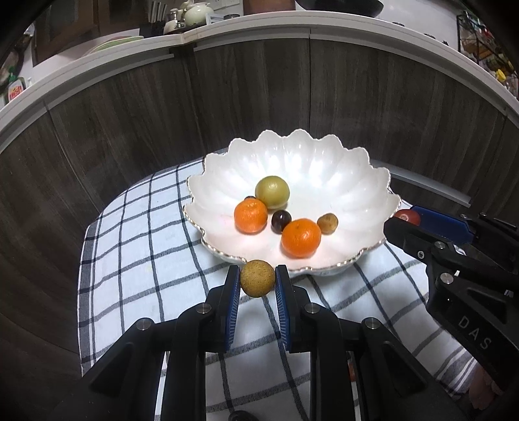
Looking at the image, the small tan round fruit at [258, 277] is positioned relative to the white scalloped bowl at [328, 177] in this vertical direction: down.
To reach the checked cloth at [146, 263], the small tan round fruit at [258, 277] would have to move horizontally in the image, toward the left.
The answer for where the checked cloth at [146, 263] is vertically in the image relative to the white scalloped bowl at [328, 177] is down.
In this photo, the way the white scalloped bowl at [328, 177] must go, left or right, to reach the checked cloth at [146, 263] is left.
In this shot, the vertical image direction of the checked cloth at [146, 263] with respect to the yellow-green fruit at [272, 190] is down.
